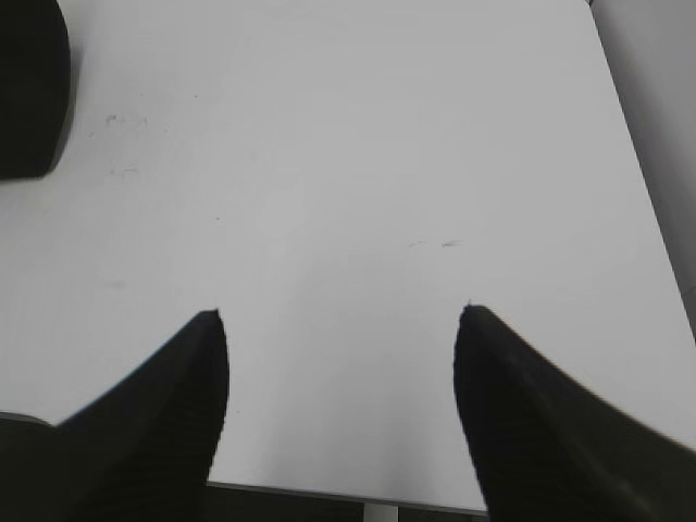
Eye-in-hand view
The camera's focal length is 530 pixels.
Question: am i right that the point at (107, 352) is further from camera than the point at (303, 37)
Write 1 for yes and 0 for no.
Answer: 0

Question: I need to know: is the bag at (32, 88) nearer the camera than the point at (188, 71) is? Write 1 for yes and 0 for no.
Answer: 1

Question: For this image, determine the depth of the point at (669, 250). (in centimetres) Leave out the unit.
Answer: 39.8

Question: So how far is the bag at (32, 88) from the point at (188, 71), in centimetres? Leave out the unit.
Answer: 12.3

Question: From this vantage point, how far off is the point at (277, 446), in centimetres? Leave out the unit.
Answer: 29.6

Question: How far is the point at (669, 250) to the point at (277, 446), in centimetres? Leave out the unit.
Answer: 31.2

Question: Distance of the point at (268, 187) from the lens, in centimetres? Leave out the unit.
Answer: 38.7

